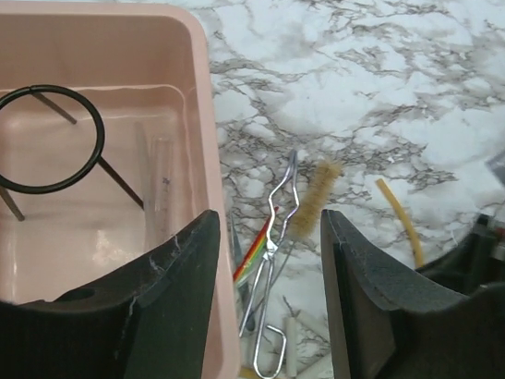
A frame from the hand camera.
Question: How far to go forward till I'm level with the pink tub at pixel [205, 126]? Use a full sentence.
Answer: The approach depth from the fingertips to the pink tub at pixel [205, 126] is about 5.1 inches.

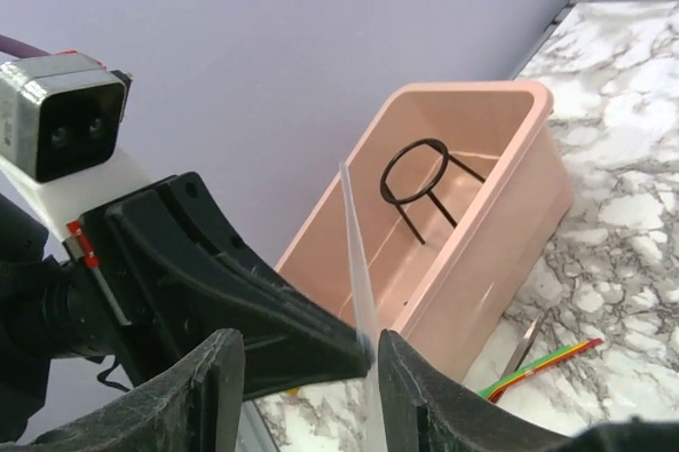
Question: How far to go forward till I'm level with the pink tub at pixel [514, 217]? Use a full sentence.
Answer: The approach depth from the fingertips to the pink tub is about 9.7 inches.

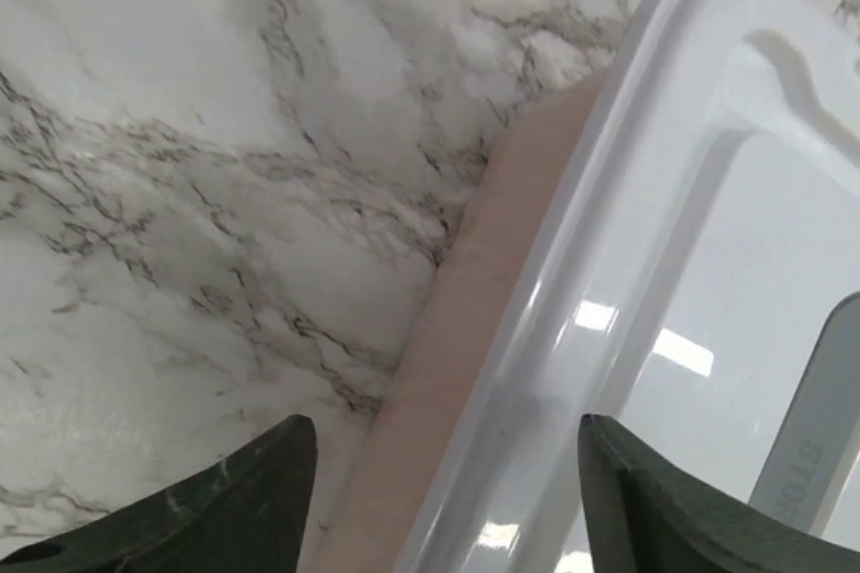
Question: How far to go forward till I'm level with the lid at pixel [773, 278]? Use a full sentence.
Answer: The approach depth from the fingertips to the lid at pixel [773, 278] is about 1.9 inches.

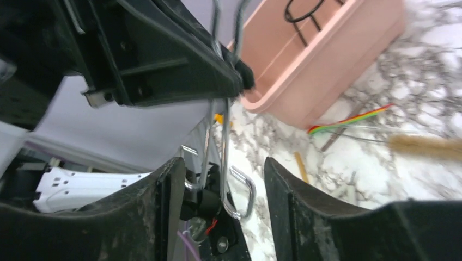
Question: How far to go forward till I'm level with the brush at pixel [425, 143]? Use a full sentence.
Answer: The approach depth from the fingertips to the brush at pixel [425, 143] is about 4.0 inches.

